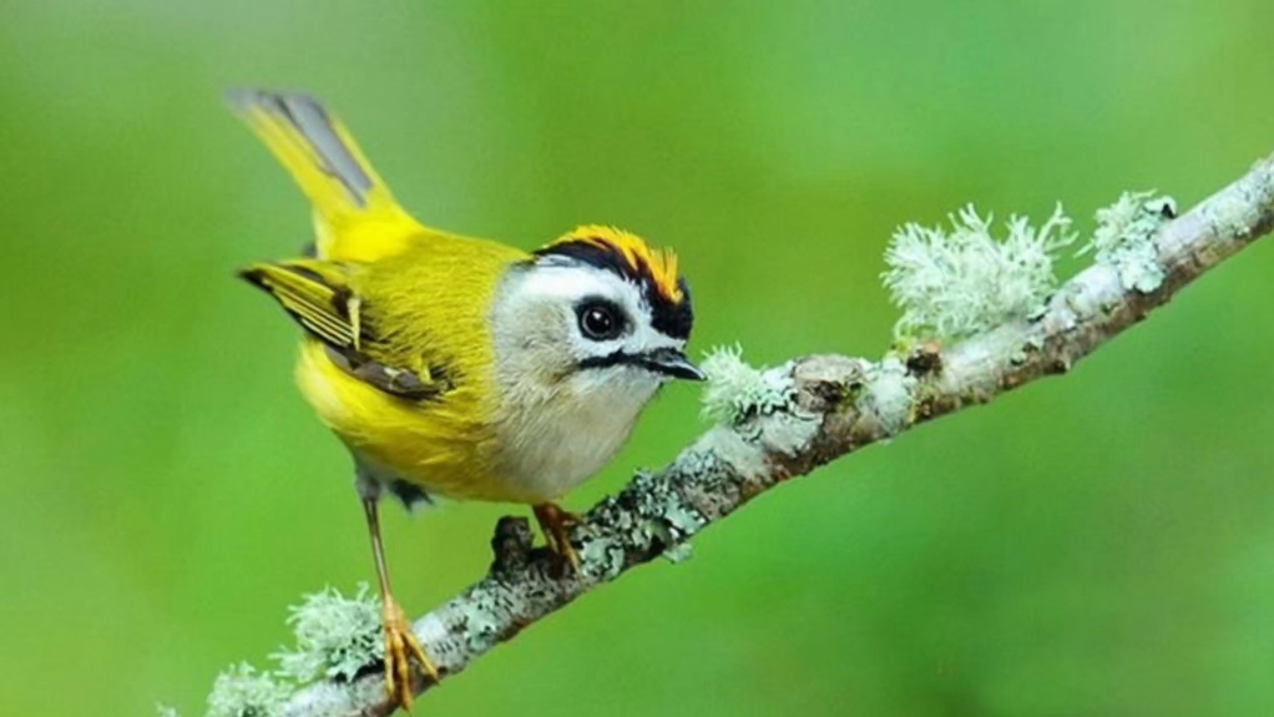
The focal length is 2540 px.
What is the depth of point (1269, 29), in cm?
41.6
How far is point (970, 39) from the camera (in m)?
0.43
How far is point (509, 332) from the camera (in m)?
0.36
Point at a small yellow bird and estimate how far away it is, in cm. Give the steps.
Pixel: (459, 344)
Endpoints: (229, 100), (596, 471)
Span in the image = √((596 − 229)² + (471 − 100)²) = 522 px
Physical span ≈ 7.4 cm
Depth = focal length × physical span / span in the image = 2540 × 7.4 / 522 = 36.0 cm
